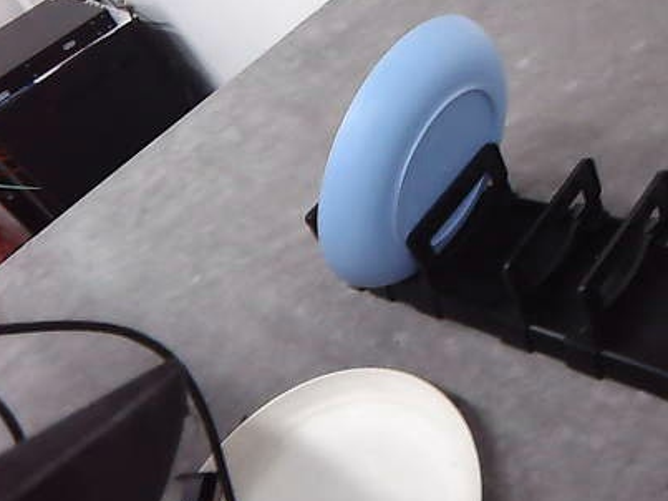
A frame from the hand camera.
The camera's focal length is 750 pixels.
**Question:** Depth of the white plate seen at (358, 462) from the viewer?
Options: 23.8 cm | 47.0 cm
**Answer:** 47.0 cm

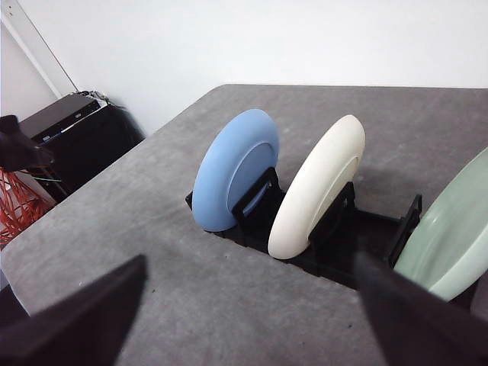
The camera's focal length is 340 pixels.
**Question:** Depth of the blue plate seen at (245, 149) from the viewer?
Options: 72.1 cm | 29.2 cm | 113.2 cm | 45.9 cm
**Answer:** 45.9 cm

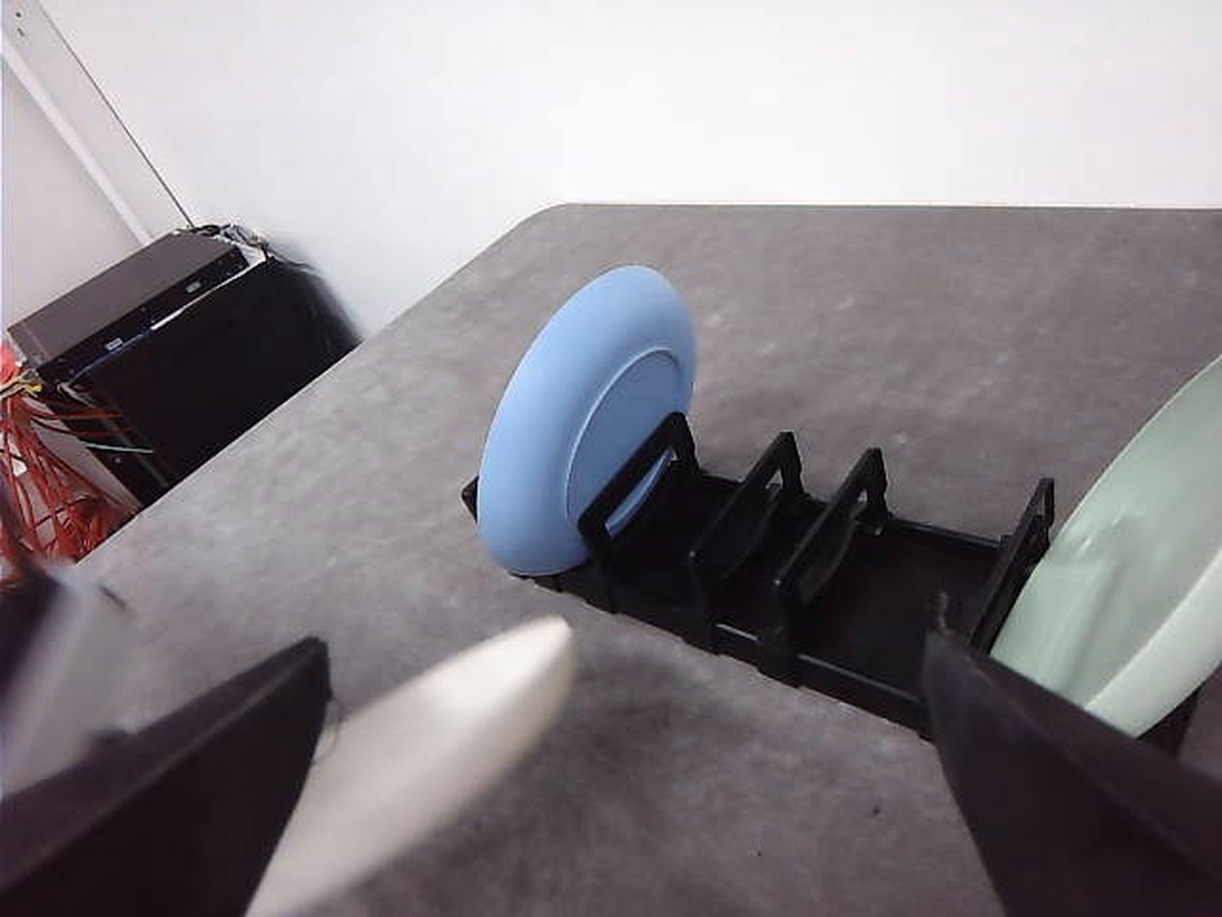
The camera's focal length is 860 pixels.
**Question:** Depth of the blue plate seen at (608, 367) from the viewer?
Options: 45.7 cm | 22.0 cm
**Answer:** 45.7 cm

